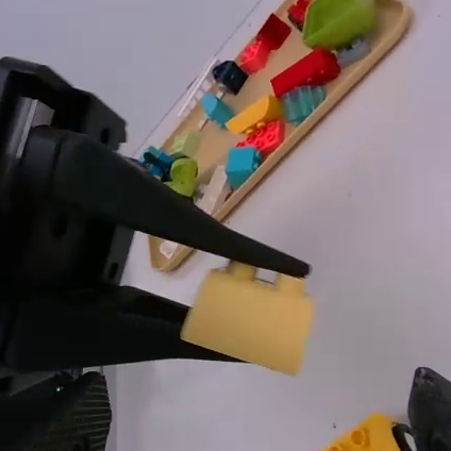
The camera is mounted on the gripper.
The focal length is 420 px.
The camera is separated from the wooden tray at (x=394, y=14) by 394 millimetres.
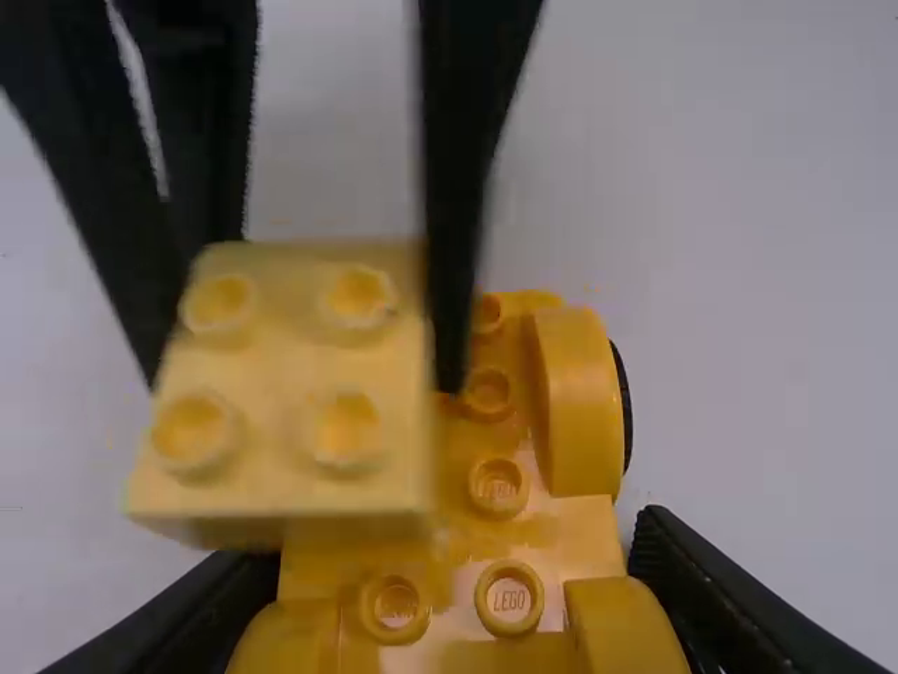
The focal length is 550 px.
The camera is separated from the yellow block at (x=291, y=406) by 63 millimetres.
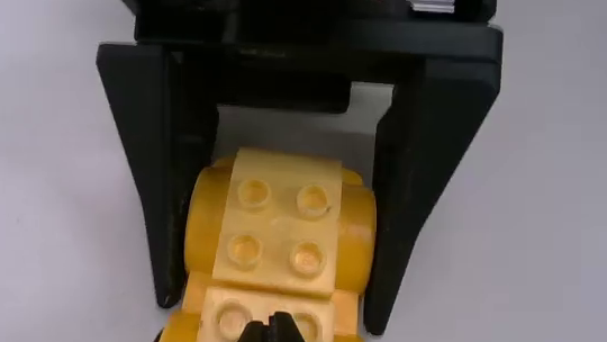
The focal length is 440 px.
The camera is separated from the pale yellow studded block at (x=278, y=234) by 117 millimetres.
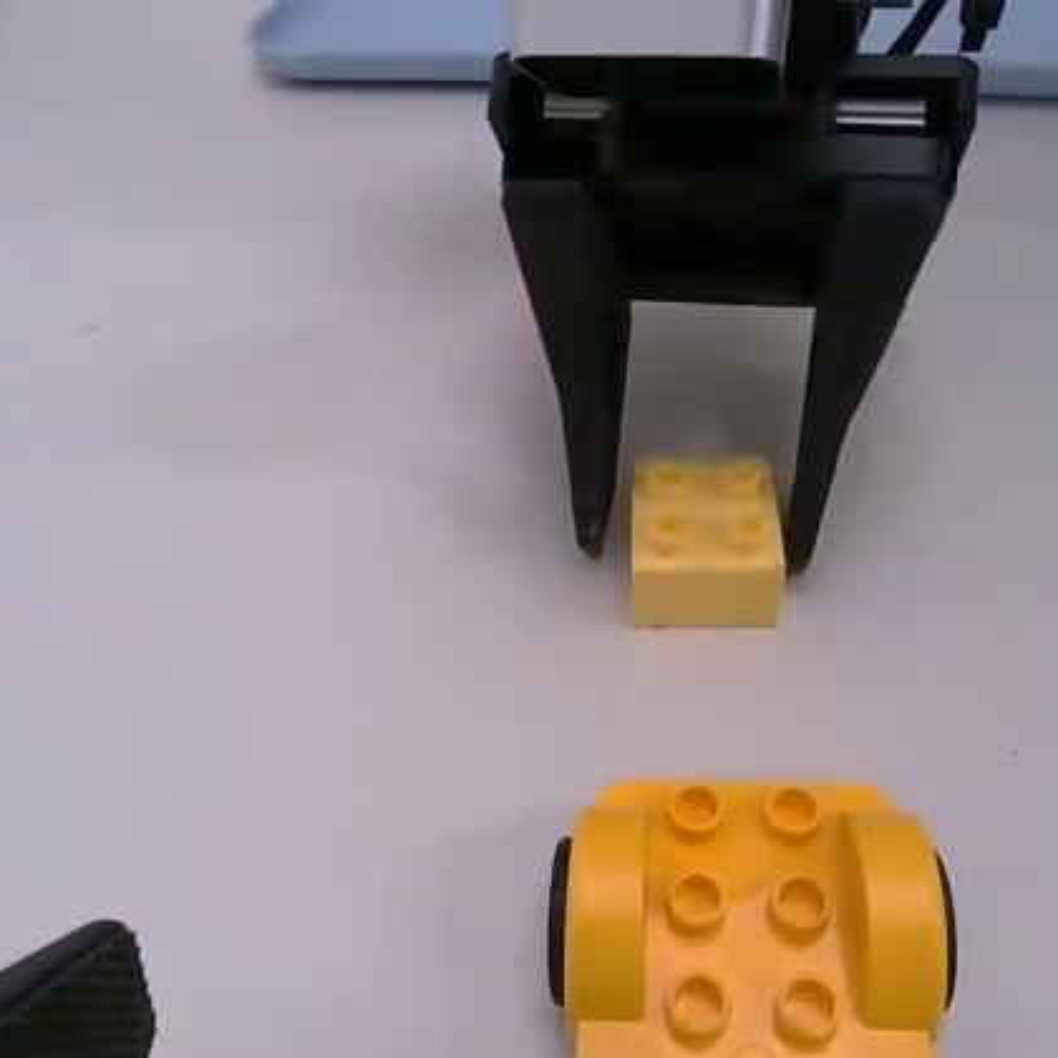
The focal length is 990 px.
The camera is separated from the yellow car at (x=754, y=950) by 148 millimetres.
